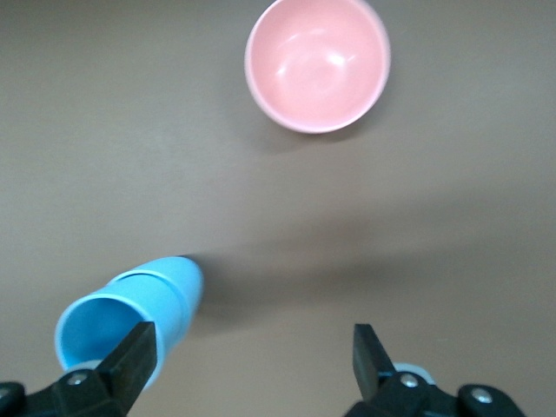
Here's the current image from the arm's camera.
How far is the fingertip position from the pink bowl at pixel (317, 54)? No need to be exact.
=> Distance is 0.30m.
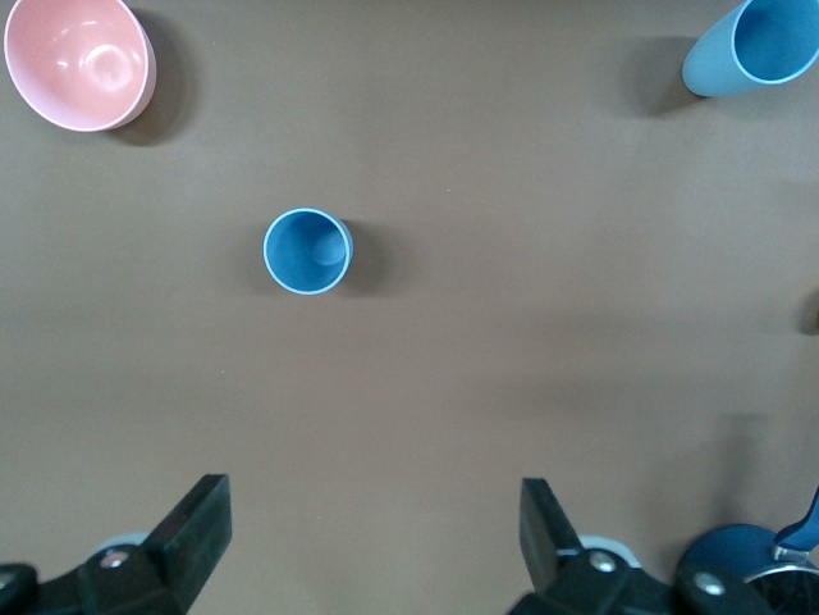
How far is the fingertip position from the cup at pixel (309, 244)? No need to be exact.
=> Distance is 0.42m.
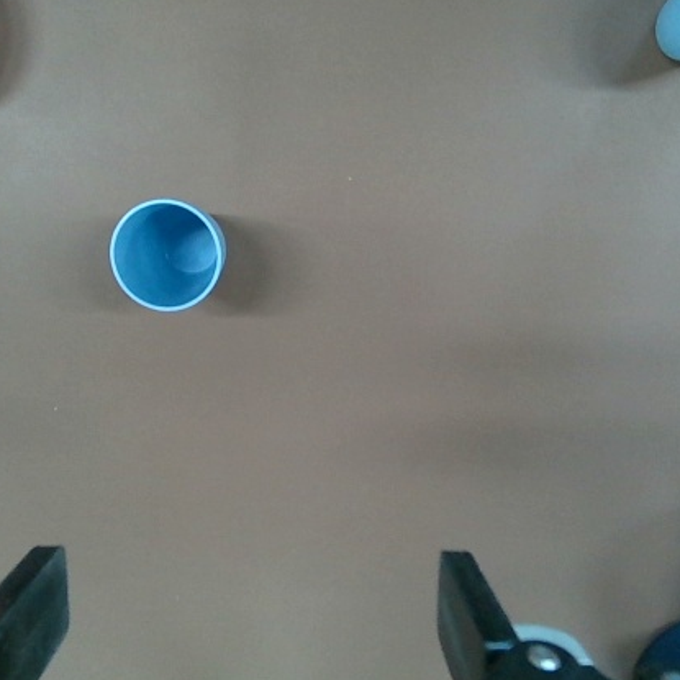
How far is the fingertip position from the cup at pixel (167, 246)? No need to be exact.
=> Distance is 0.42m.
